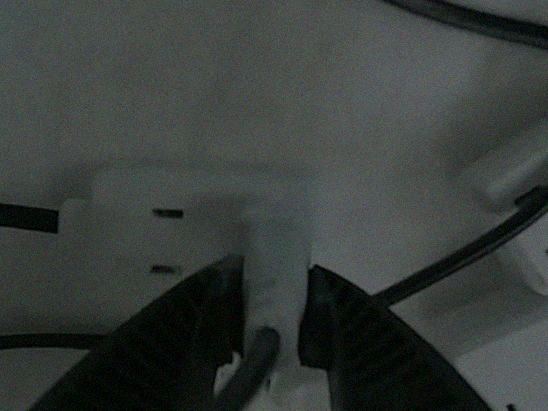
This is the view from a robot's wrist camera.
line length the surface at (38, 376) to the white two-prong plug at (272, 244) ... 6.8 centimetres
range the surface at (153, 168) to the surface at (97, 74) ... 2.4 centimetres
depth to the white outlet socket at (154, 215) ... 14.9 centimetres
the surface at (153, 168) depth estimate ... 14.9 centimetres
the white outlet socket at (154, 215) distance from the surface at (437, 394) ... 7.8 centimetres
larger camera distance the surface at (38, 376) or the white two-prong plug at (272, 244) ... the surface at (38, 376)
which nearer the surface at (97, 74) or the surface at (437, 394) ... the surface at (437, 394)
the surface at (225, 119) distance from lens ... 14.7 centimetres
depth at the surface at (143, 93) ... 14.7 centimetres
